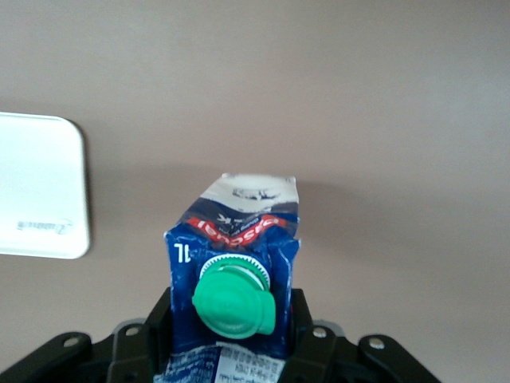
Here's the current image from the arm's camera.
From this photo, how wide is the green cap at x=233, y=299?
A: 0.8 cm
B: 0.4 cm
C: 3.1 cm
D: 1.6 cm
C
